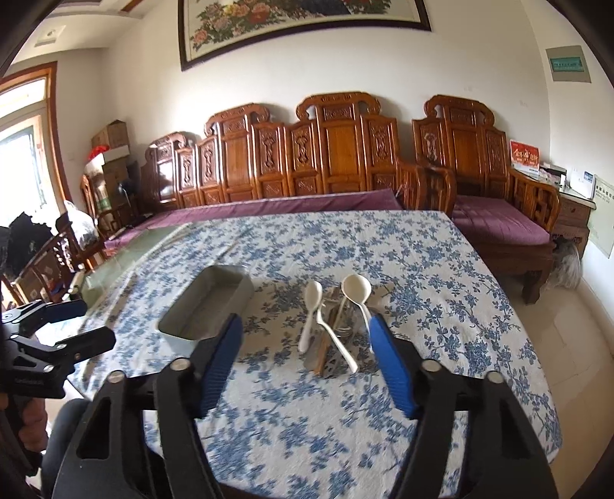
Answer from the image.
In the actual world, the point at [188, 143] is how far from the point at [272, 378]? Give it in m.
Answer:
1.854m.
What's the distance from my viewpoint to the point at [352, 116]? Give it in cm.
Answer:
122.7cm.
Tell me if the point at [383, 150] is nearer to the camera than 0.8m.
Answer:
No.
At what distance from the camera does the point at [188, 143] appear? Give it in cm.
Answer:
153.5cm.
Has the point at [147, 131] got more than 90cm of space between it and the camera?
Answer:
Yes.
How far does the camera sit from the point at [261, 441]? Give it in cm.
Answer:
22.3cm.
